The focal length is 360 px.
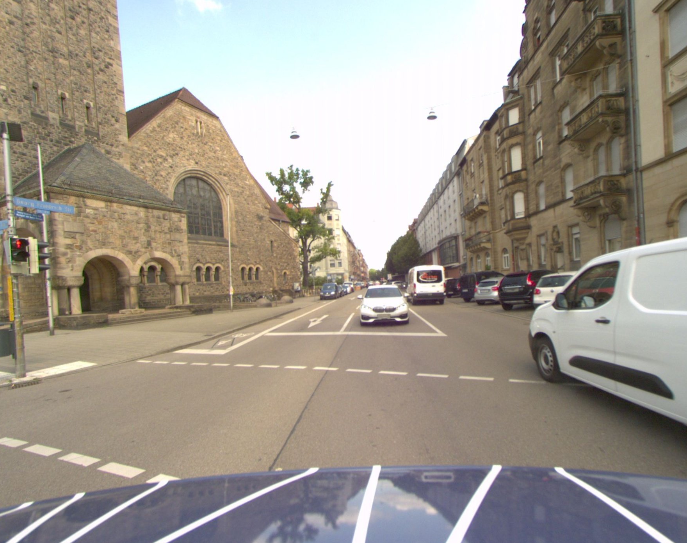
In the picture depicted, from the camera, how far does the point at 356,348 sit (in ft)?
30.3

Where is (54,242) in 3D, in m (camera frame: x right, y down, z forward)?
(-13.30, -1.30, 18.13)

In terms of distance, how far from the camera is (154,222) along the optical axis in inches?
880

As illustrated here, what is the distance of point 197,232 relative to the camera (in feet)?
112

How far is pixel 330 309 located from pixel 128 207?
42.1 feet

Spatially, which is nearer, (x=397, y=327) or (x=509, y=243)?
(x=397, y=327)

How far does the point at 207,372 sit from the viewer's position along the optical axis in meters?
8.07

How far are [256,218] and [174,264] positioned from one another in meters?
17.5

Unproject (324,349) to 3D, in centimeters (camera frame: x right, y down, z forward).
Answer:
(-46, 211, 955)

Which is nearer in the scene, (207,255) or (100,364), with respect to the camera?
(100,364)

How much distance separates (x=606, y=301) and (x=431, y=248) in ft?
243

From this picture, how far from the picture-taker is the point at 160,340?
13.4 metres

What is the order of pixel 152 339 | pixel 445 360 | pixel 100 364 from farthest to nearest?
pixel 152 339 > pixel 100 364 > pixel 445 360

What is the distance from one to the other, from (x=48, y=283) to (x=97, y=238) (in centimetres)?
298

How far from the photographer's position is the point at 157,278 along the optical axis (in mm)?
30060

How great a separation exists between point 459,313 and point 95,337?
615 inches

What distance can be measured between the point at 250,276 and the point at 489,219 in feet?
83.0

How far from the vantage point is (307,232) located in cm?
6535

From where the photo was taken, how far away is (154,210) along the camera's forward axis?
22.4 metres

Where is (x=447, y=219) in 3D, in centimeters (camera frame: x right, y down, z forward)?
(1750, -847, 5790)

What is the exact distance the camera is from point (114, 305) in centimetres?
2520

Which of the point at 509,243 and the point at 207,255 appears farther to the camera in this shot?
the point at 207,255

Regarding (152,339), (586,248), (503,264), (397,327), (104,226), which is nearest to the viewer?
(397,327)
